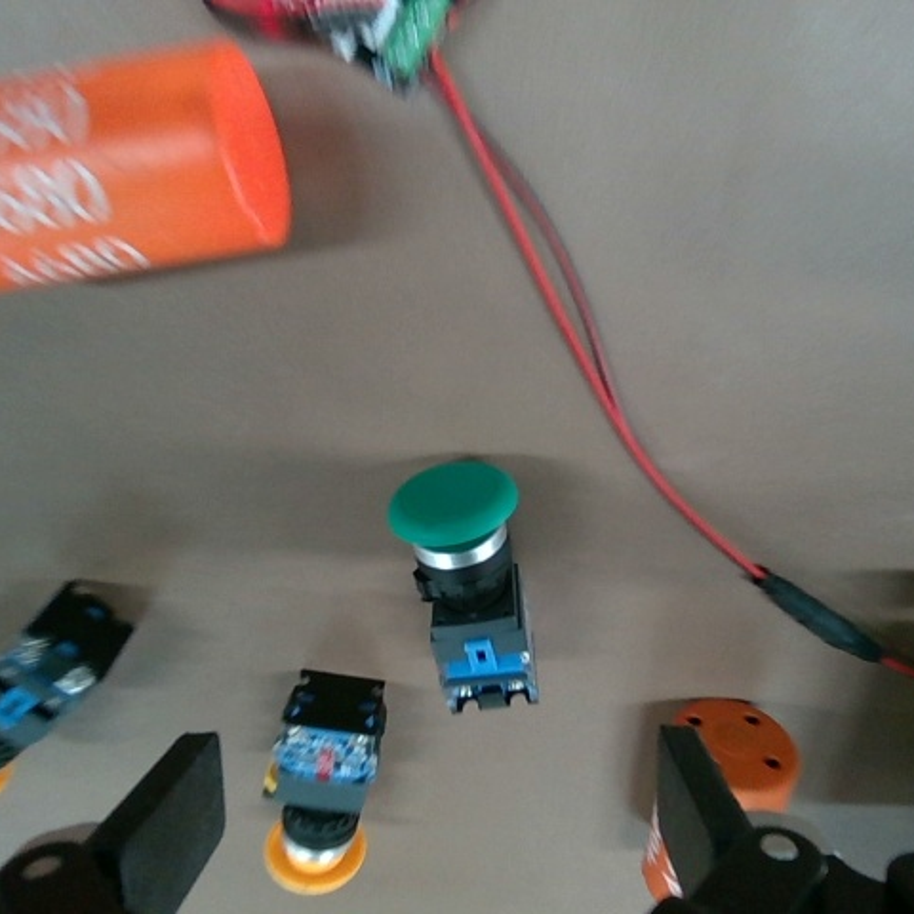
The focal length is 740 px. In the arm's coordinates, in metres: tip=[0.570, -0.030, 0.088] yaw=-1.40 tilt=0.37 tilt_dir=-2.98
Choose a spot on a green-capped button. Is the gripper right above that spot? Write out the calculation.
Green-capped button: at (456, 570)
Going straight down, the gripper lands at: (456, 583)
Offset right in the image: about 0.000 m
Offset up in the image: about 0.005 m
Image right, in the arm's axes = (cos(yaw), sin(yaw)) = (cos(-1.40), sin(-1.40)) = (0.170, -0.985)
Image up, in the arm's axes = (-sin(yaw), cos(yaw)) = (0.985, 0.170)
Move = offset right * image right + offset up * image up = 0.000 * (0.170, -0.985) + 0.005 * (0.985, 0.170) = (0.005, 0.001) m
New position = tip + move = (0.570, -0.030) + (0.005, 0.001) = (0.575, -0.029) m
Length of the move = sqrt(0.005^2 + 0.001^2) = 0.005 m
Lined up (within 0.02 m)? 0.005 < 0.02, so yes
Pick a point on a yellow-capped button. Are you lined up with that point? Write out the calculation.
Yellow-capped button: at (324, 779)
Going straight down, the gripper lands at: (456, 583)
Offset right in the image: about -0.052 m
Offset up in the image: about -0.087 m
Image right, in the arm's axes = (cos(yaw), sin(yaw)) = (cos(-1.40), sin(-1.40)) = (0.170, -0.985)
Image up, in the arm's axes = (-sin(yaw), cos(yaw)) = (0.985, 0.170)
Move = offset right * image right + offset up * image up = -0.052 * (0.170, -0.985) + (-0.087) * (0.985, 0.170) = (-0.095, 0.036) m
New position = tip + move = (0.570, -0.030) + (-0.095, 0.036) = (0.475, 0.006) m
Length of the move = sqrt((-0.095)^2 + 0.036^2) = 0.102 m
Lined up (within 0.02 m)? 0.102 >= 0.02, so no
